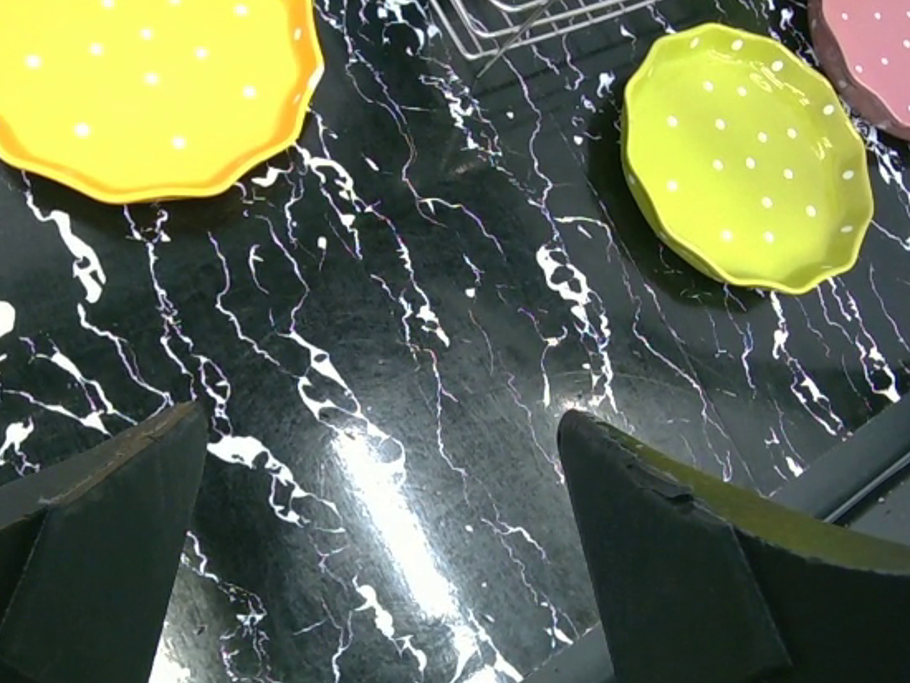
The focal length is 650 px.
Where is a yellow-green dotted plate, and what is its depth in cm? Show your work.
Location: (743, 148)
Endpoints: (677, 34), (810, 289)
Apparent size = √((810 - 677)² + (289 - 34)²) = 288 px
True size ≈ 19.3 cm
Distance from the camera = focal length × true size / apparent size = 650 × 19.3 / 288 = 43.6 cm
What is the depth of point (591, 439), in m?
0.130
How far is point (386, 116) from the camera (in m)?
0.391
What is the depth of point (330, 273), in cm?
35.9
